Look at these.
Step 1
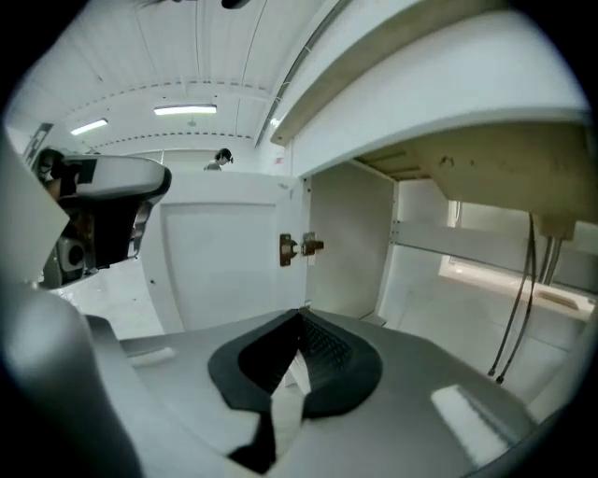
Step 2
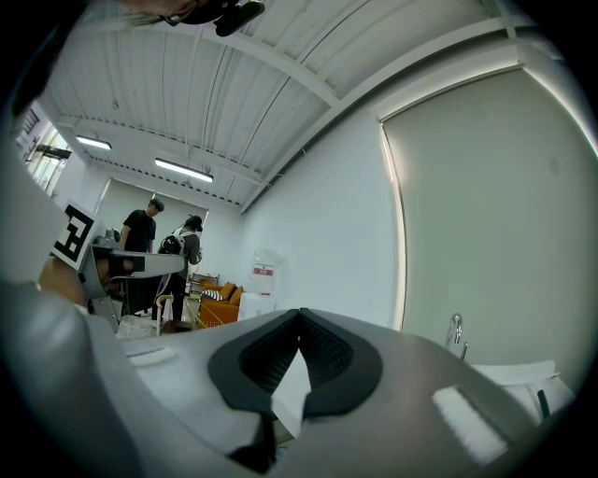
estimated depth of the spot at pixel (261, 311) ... 49.6 inches
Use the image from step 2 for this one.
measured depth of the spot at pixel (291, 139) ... 69.0 inches
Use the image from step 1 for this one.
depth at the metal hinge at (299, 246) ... 10.6 inches
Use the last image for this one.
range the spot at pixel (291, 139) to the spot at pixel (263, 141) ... 17.0 inches
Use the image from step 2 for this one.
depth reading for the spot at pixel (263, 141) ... 71.9 inches
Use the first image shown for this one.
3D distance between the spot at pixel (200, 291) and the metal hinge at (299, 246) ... 7.9 inches
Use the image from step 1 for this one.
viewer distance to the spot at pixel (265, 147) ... 107.8 inches
